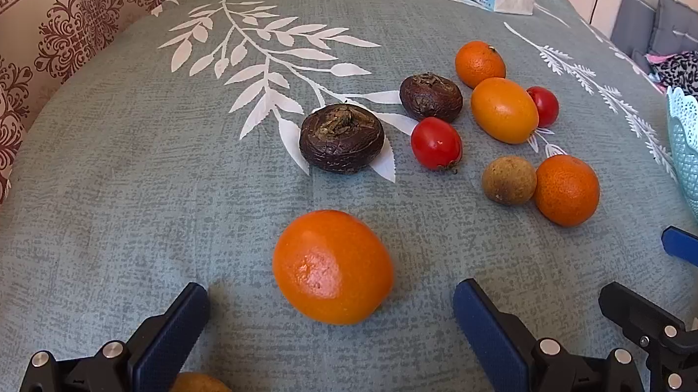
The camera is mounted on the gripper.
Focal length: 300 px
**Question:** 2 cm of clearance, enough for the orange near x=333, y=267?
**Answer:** No.

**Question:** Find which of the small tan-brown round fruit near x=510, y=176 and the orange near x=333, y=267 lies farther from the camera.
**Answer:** The small tan-brown round fruit is deeper.

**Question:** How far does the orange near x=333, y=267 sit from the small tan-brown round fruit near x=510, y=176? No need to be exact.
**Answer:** Around 10 cm.

